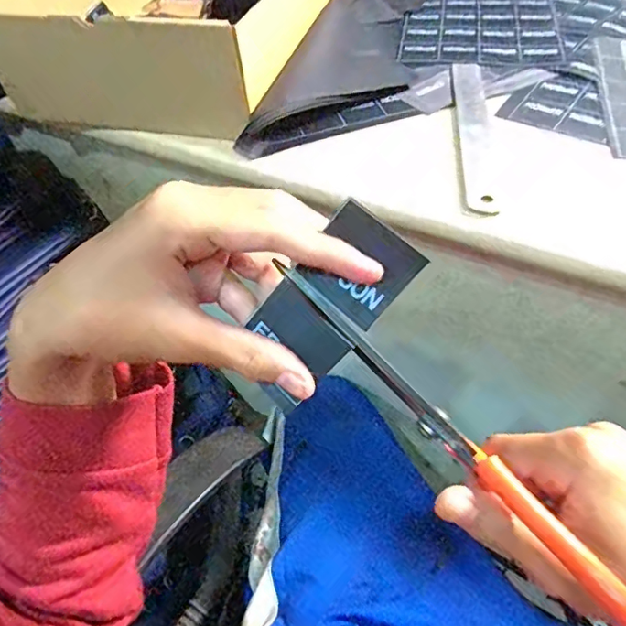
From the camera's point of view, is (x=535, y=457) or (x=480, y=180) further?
(x=480, y=180)

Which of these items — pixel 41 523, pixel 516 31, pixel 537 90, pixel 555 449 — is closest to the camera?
pixel 555 449

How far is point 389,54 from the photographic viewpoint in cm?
53.7

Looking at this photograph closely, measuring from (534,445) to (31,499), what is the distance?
25.0 cm

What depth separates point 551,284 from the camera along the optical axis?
40.6cm

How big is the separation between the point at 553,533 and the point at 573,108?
400mm

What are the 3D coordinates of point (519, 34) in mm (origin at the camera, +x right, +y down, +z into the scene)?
(221, -298, 556)

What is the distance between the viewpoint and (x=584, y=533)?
20.5 cm

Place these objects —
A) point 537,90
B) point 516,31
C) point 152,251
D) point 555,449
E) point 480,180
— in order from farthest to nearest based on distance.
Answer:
point 516,31 > point 537,90 > point 480,180 > point 555,449 > point 152,251

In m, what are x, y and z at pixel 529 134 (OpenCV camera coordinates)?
(0.185, -0.153, 0.445)

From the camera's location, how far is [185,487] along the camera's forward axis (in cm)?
46.3

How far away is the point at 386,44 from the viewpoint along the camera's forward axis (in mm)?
543

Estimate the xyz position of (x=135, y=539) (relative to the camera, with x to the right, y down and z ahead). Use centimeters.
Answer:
(-10.7, 13.7, 31.5)

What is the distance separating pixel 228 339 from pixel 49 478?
0.14m

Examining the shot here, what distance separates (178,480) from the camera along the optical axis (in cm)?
46.3

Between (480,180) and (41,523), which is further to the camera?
(480,180)

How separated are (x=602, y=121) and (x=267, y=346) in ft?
1.31

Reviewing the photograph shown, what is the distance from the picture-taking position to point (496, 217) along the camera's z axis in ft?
1.25

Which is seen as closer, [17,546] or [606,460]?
[606,460]

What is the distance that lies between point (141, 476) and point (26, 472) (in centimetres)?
5.8

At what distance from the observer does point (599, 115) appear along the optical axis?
452 millimetres

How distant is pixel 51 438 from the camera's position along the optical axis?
26.4cm

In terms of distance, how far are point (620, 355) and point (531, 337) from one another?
2.83 inches
